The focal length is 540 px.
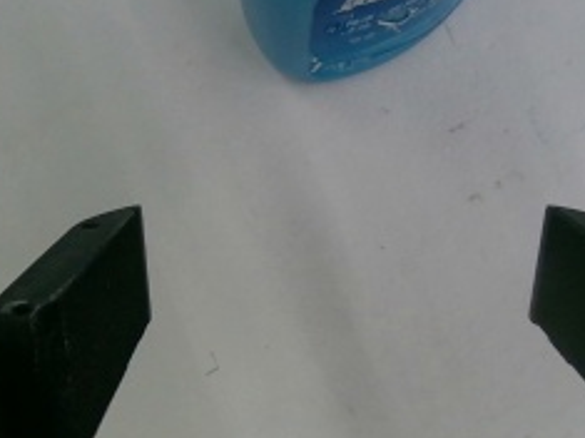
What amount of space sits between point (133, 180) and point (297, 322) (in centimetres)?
8.1

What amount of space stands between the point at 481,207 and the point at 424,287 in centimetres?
3.7

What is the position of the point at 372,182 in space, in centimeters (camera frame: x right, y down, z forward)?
(3.0, -1.4, 20.3)

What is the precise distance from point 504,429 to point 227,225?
12.7cm

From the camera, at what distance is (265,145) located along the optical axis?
20.3 centimetres

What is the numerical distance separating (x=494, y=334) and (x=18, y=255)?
179 mm

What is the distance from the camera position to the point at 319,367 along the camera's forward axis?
0.20 m

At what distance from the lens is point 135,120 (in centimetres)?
20.3

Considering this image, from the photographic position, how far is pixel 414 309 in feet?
0.66

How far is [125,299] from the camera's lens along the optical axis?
0.09 metres

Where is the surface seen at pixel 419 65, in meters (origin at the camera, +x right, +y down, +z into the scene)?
(0.048, -0.058, 0.204)

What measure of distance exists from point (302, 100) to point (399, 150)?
4.1 centimetres

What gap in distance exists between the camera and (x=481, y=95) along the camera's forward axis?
0.20 metres

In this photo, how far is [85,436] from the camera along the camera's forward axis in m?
0.07

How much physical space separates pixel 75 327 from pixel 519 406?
7.05 inches

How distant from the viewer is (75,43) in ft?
0.67

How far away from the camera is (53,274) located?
74 mm

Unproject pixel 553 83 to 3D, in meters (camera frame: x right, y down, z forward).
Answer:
(0.099, -0.052, 0.204)
